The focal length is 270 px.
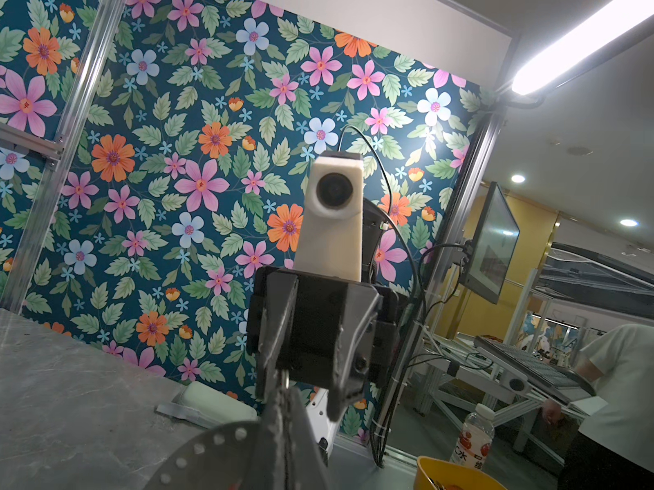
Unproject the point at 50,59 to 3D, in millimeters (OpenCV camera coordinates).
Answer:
(-630, -399, 544)

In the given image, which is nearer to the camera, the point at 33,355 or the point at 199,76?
the point at 33,355

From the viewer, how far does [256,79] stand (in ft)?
2.29

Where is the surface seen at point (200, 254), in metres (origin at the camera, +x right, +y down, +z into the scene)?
(-0.339, 0.023, 0.692)

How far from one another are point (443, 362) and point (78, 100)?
1117 millimetres

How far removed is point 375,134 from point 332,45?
241mm

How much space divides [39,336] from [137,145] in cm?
48.8

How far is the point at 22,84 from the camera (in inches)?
19.79

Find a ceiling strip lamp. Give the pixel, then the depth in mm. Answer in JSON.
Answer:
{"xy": [590, 42], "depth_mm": 518}

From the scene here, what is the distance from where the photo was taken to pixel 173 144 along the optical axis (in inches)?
26.61

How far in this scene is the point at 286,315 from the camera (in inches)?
5.80

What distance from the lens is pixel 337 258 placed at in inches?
7.88

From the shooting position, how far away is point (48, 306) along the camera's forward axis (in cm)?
63.2

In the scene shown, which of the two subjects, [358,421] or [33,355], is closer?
[33,355]

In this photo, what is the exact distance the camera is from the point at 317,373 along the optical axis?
0.18 meters

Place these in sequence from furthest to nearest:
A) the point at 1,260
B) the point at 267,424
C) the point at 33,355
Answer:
the point at 1,260
the point at 33,355
the point at 267,424

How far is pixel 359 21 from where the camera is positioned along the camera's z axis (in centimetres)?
73.8

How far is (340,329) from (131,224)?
0.75 meters
